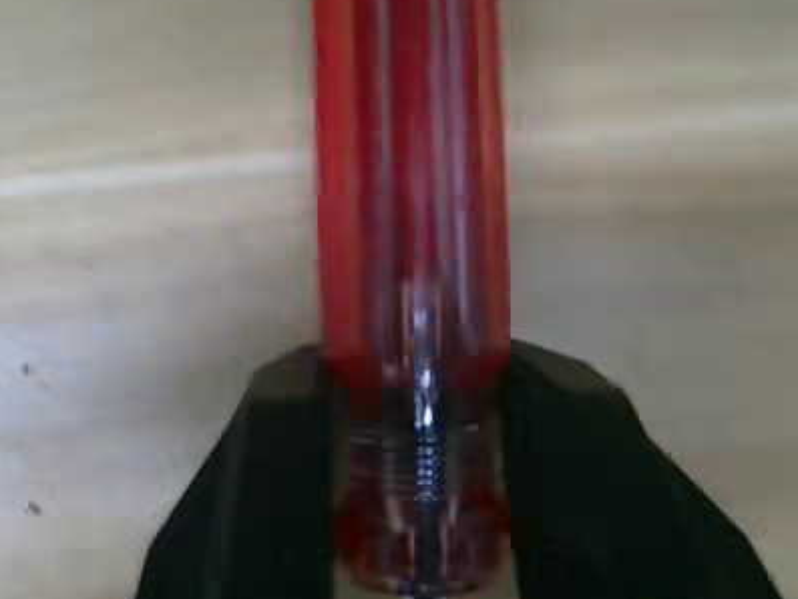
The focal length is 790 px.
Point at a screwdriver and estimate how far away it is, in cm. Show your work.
Pixel: (411, 111)
Edge pixels: (323, 311), (507, 307)
Apparent size = sqrt((507 - 323)^2 + (311 - 307)^2) = 184 px
Physical size: about 2.1 cm
Depth = focal length * physical size / apparent size = 790 * 2.1 / 184 = 9.0 cm
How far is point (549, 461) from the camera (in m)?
0.07
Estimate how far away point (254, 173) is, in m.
0.10
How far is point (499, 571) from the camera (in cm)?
9.1
